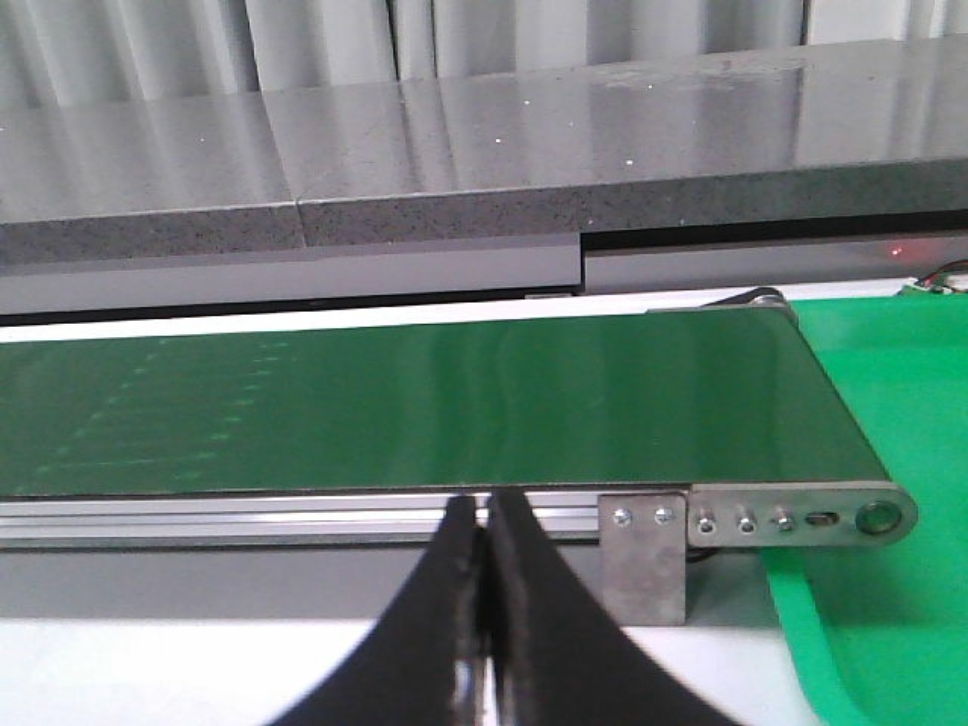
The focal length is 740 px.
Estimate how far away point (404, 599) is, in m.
0.083
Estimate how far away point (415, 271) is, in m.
0.617
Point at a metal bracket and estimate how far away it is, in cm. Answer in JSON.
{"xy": [643, 552], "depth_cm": 29.9}
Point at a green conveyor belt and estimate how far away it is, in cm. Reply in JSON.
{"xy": [424, 409], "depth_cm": 35.4}
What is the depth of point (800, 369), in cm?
35.2
